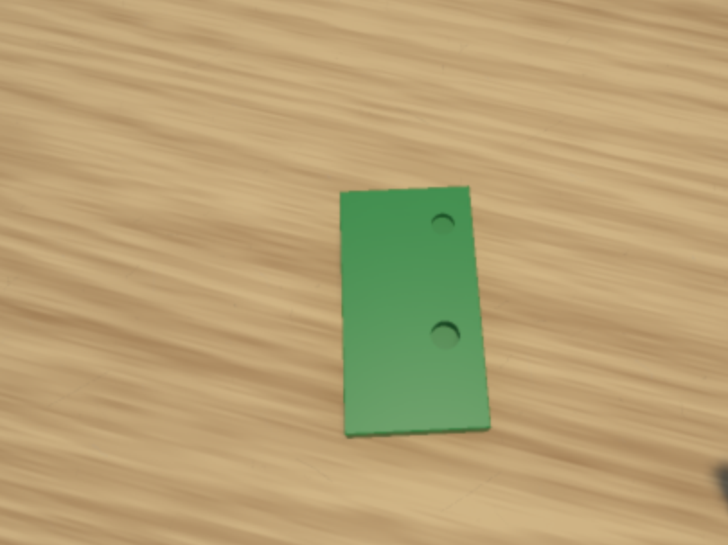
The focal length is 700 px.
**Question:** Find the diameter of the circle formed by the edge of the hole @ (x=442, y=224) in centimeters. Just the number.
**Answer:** 1.0

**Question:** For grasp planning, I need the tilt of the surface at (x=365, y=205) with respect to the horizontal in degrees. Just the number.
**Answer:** 0

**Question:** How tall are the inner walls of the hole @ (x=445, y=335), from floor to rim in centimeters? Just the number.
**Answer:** 0.9

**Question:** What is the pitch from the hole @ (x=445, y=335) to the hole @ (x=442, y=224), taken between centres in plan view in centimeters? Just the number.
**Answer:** 4.8

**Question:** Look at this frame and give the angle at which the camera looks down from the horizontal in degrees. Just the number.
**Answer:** 71

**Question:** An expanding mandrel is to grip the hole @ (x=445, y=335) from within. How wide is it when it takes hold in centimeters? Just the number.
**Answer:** 1.2

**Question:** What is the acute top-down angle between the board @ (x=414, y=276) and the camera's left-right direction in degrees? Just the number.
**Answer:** 88

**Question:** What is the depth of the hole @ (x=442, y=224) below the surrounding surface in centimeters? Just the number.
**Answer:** 0.4

